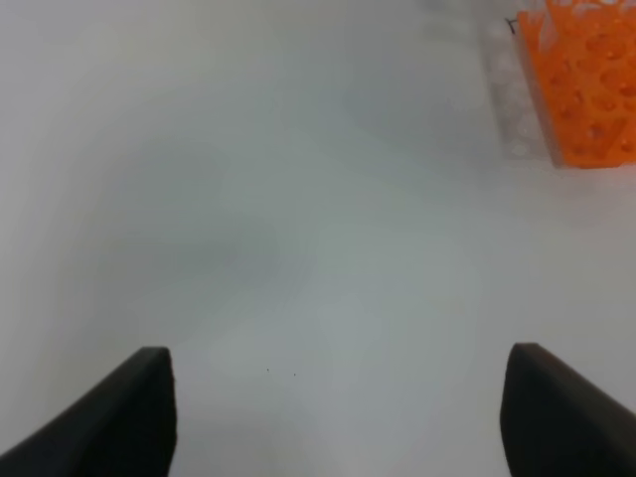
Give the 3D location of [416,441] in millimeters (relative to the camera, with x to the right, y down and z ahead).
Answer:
(53, 114, 346)

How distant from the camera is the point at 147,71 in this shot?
466 millimetres

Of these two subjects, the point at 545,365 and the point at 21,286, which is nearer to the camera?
the point at 545,365

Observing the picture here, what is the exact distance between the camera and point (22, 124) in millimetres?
446

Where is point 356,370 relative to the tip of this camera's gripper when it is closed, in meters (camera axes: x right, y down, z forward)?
(0.016, 0.047, 0.241)

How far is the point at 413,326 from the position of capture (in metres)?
0.377

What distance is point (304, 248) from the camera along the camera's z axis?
400mm

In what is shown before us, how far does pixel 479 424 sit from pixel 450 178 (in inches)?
6.56

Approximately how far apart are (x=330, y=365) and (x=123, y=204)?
18.0 cm

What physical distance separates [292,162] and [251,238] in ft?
0.216

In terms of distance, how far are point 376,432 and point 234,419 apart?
8.3cm

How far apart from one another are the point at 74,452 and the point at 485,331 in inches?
12.71

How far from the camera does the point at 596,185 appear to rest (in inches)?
16.56

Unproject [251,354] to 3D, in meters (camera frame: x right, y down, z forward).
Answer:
(-0.044, 0.068, 0.369)

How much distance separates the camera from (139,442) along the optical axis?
104 mm

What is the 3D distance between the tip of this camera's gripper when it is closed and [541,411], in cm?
3.9

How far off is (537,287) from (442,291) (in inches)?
2.37

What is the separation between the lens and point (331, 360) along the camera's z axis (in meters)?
0.367

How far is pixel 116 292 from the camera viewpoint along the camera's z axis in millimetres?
387

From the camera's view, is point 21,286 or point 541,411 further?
point 21,286

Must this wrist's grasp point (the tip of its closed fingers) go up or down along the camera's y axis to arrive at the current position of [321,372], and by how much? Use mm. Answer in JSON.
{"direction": "down", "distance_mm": 48}

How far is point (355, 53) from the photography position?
47.2 cm

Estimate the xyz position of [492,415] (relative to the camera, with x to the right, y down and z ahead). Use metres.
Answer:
(0.098, 0.101, 0.353)

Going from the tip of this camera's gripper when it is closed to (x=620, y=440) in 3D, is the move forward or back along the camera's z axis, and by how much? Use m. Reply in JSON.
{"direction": "back", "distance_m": 0.039}
